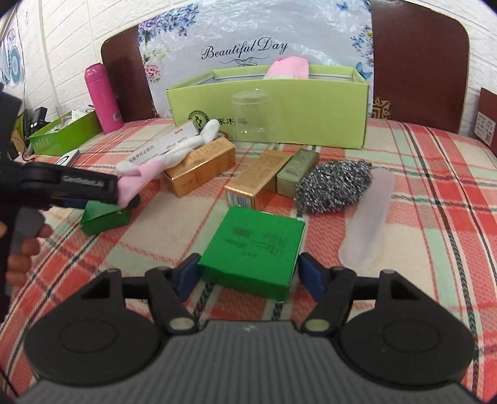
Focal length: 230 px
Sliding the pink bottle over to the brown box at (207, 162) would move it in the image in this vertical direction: down.
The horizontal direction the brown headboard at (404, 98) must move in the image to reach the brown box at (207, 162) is left.
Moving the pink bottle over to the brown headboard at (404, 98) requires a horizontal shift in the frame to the right.
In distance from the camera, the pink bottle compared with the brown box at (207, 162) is farther.
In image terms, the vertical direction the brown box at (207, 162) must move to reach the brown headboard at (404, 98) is up.
